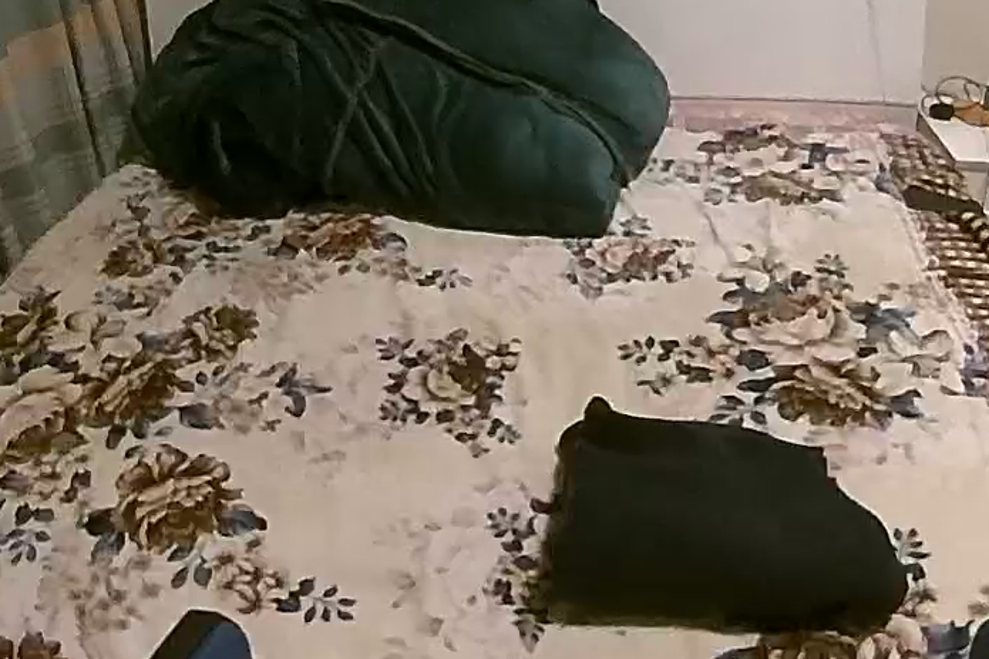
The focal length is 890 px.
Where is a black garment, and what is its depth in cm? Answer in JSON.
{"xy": [719, 530], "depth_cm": 86.1}
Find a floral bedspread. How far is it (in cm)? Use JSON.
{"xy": [343, 417], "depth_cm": 101.6}
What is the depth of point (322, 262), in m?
1.275
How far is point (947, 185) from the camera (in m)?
1.504
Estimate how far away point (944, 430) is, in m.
0.984
